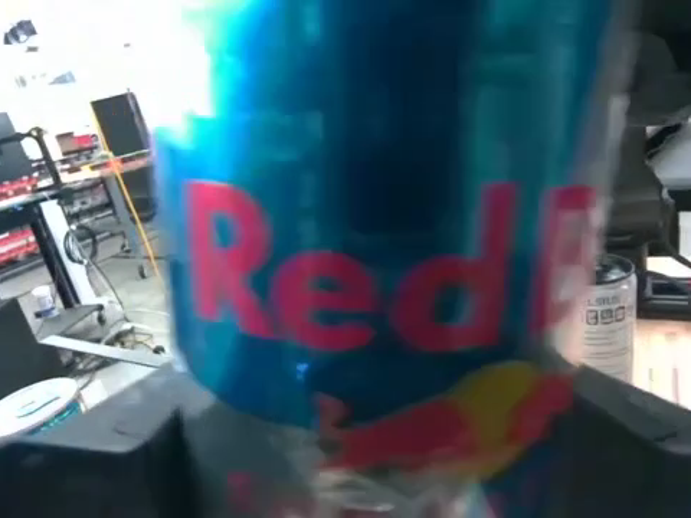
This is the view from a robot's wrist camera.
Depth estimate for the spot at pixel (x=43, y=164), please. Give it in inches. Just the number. 119.7
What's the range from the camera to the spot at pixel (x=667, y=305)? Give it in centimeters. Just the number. 52.2
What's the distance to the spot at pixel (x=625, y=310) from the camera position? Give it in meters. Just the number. 0.312
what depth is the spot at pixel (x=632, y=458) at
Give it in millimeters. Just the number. 63
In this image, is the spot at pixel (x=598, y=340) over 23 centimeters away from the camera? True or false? True.
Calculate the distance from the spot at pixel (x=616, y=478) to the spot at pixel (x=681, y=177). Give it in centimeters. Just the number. 81.3
